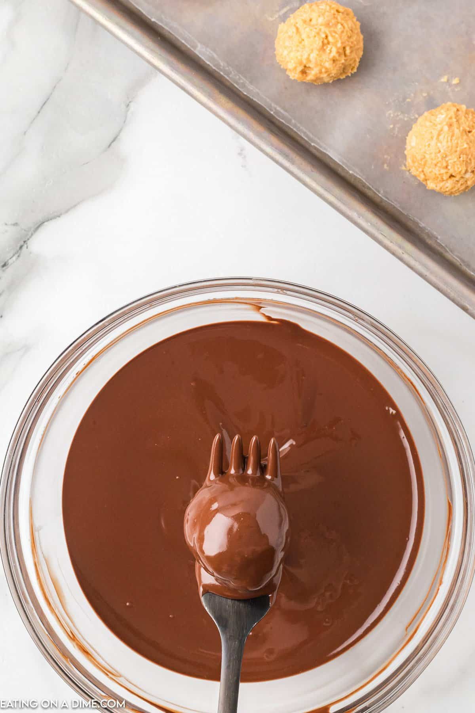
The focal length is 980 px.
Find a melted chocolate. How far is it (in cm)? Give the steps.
Location: (319, 495)
Endpoints: (63, 503), (421, 483)
Size in pixels = sqrt((421 - 63)^2 + (503 - 483)^2) = 359 px
Real size ≈ 13.5 cm
Depth = focal length * real size / size in pixels = 980 * 13.5 / 359 = 36.9 cm
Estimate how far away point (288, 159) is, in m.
0.397
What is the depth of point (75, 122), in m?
0.414
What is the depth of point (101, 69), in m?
0.414
